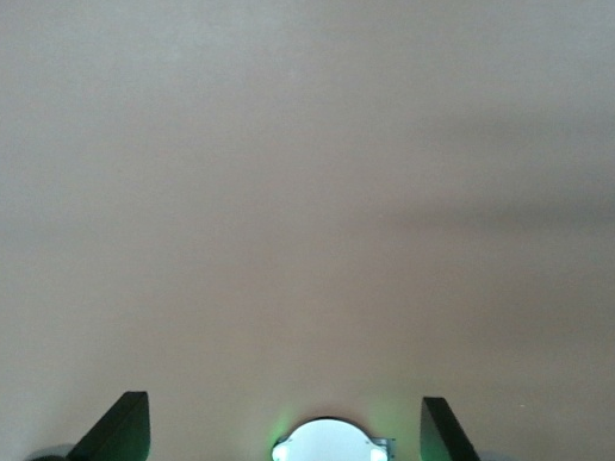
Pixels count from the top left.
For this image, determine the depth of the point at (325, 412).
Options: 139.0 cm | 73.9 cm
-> 73.9 cm
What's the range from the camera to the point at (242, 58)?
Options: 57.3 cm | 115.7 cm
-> 57.3 cm
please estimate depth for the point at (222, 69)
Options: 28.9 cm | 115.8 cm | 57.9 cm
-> 57.9 cm
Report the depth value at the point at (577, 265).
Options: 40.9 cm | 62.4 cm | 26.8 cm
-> 62.4 cm
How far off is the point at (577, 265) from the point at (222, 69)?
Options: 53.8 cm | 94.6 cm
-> 53.8 cm
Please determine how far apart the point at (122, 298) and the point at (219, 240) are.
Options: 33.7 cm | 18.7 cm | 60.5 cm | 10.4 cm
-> 18.7 cm
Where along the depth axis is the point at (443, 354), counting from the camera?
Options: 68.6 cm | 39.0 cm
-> 68.6 cm
